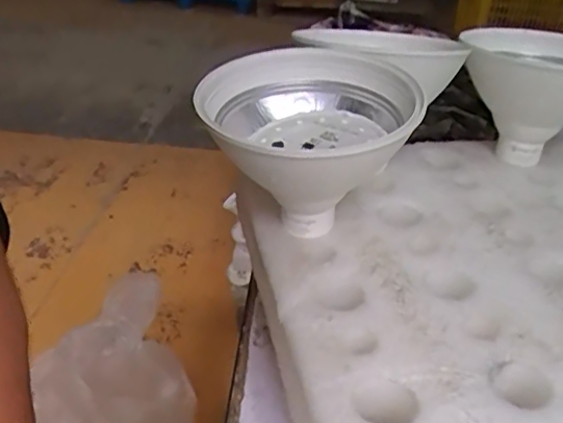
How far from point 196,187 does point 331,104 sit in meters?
1.58

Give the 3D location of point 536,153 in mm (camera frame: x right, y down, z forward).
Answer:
(178, -40, 409)

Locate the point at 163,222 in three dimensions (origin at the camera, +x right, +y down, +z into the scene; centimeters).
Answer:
(-36.1, 3.4, 179.8)

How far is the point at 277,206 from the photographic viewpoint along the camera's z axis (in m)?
0.34

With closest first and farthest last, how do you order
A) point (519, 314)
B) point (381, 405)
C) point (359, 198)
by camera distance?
point (381, 405) → point (519, 314) → point (359, 198)

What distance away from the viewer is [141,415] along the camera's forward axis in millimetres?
957

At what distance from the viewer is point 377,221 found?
352mm

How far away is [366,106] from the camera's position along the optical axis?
12.91 inches

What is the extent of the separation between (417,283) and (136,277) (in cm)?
95.9

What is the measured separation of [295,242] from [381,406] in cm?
11.7

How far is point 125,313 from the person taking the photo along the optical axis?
1046mm

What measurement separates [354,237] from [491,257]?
76 millimetres

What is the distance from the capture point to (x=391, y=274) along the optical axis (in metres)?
0.30

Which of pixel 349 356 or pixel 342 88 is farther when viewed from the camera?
pixel 342 88

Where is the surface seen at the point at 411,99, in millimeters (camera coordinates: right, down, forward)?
(66, -56, 295)

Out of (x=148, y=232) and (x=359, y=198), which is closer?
(x=359, y=198)

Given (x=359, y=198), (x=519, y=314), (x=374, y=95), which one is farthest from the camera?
(x=359, y=198)

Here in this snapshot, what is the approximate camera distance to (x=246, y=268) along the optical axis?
1286 mm

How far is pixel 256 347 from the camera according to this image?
1.179 feet

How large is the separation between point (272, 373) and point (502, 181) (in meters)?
0.20

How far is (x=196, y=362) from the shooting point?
4.376ft

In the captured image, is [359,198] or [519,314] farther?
[359,198]
